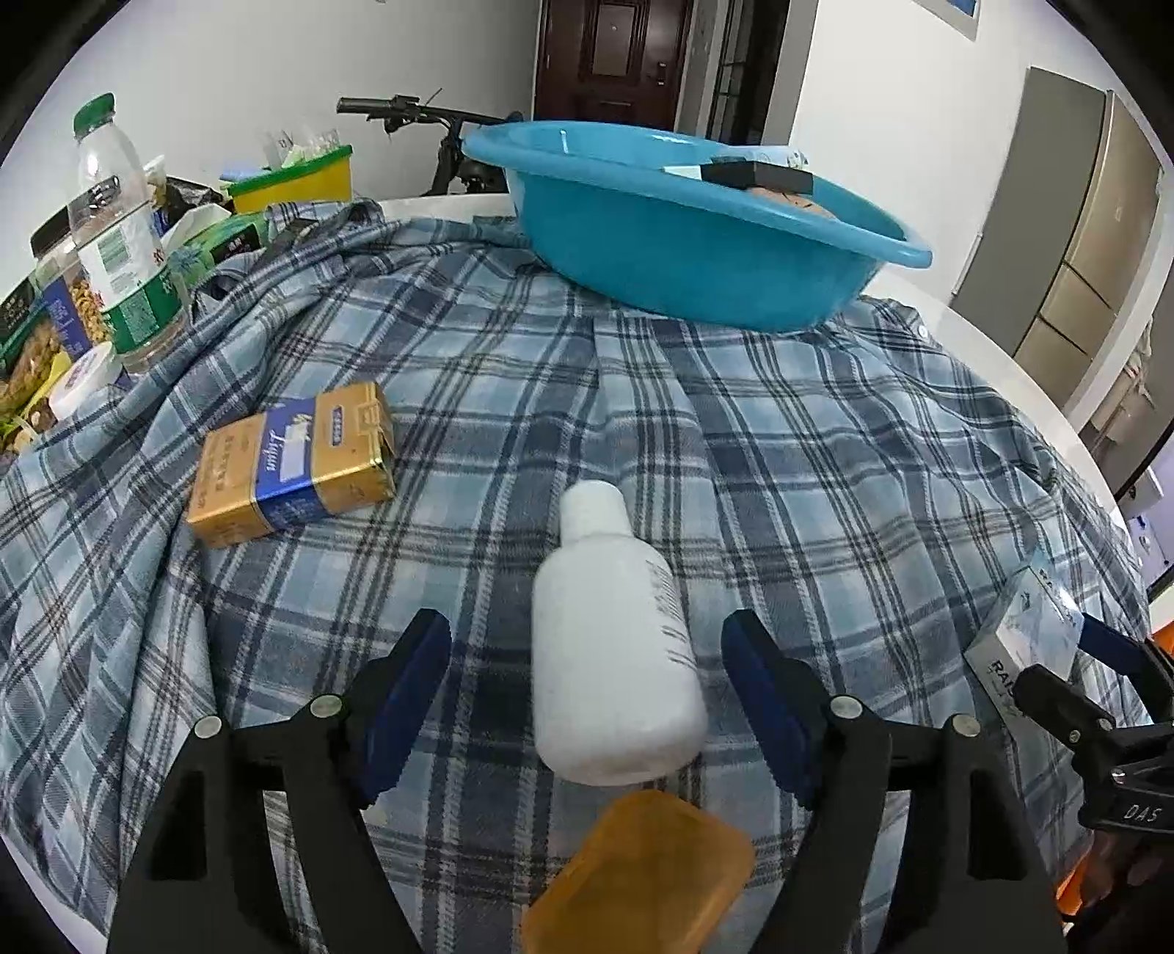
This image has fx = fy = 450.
For the part of the plaid cloth seen at (x=808, y=441) to be kept by the crop, which half of the frame should be trimmed off, right or left?
left

Does moving the gold-and-blue box seen at (x=294, y=463) to the image centre require decreasing its x-coordinate?
no

